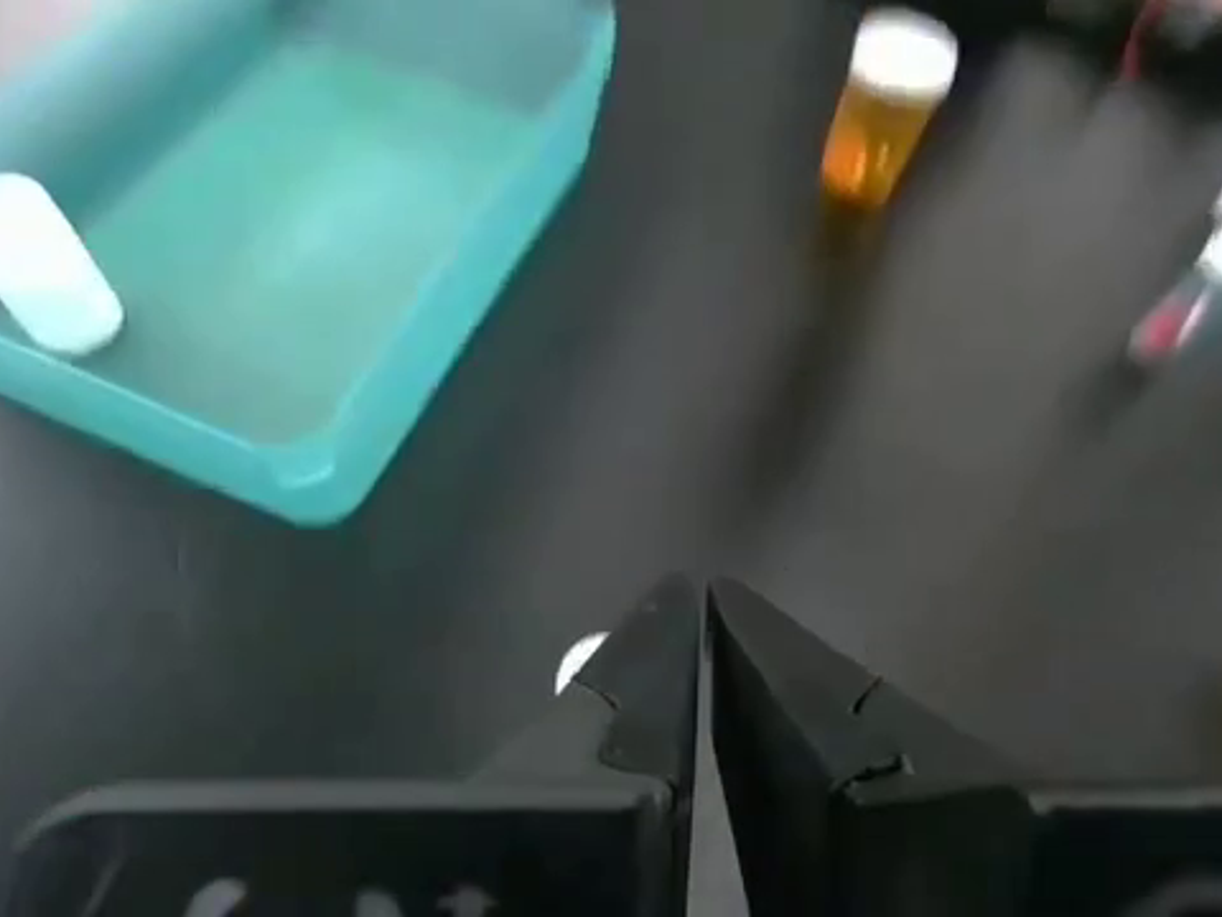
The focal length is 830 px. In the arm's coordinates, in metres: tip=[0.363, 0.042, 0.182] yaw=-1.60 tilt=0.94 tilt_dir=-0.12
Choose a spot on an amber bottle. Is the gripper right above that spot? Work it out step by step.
Amber bottle: at (889, 103)
Going straight down, the gripper lands at: (598, 838)
Offset right in the picture ≈ 0.117 m
Offset up in the picture ≈ 0.286 m
Picture right, in the arm's axes = (cos(yaw), sin(yaw)) = (cos(-1.60), sin(-1.60)) = (-0.029, -1.000)
Picture up, in the arm's axes = (-sin(yaw), cos(yaw)) = (1.000, -0.029)
Move = offset right * picture right + offset up * picture up = 0.117 * (-0.029, -1.000) + 0.286 * (1.000, -0.029) = (0.283, -0.125) m
Target = tip + move = (0.363, 0.042) + (0.283, -0.125) = (0.646, -0.083) m
Distance to move = sqrt(0.283^2 + (-0.125)^2) = 0.309 m
Lined up (within 0.02 m)? 0.309 >= 0.02, so no
